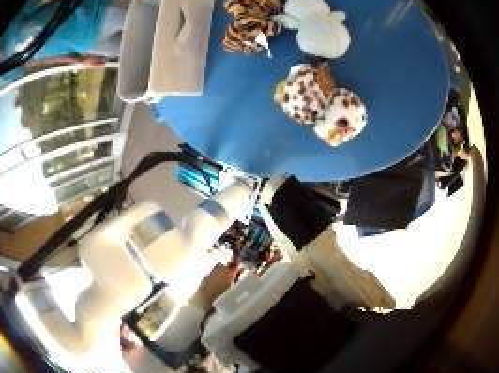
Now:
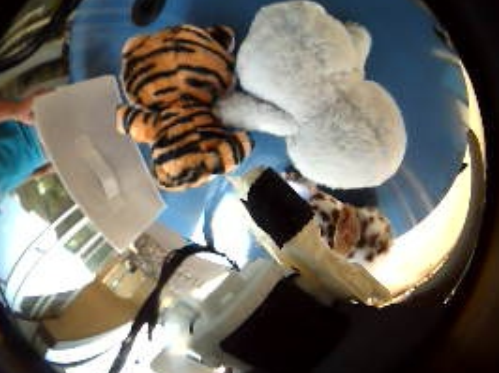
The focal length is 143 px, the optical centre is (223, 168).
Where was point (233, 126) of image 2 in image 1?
[275, 22]
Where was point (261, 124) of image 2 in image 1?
[287, 21]
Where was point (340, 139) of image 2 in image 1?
[314, 23]
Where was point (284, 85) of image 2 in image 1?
[298, 9]
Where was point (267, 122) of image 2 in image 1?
[290, 21]
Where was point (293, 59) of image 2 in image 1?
[302, 3]
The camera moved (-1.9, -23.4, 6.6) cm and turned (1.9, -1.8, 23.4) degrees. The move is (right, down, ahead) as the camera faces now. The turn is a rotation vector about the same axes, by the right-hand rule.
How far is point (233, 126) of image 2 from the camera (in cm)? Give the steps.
Same point in image 1: (275, 22)
Lens distortion: too large to triangulate
Estimated depth ≈ 10.7 cm
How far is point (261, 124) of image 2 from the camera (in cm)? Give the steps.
Same point in image 1: (287, 21)
Lens distortion: too large to triangulate
Estimated depth ≈ 9.3 cm
